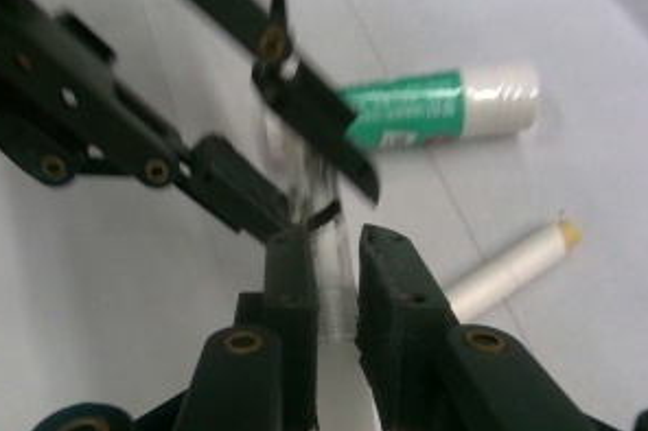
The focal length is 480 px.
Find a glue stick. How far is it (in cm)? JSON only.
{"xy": [441, 101], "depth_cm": 16.7}
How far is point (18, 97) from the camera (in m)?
0.10
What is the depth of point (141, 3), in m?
0.24
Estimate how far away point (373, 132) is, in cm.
17.3
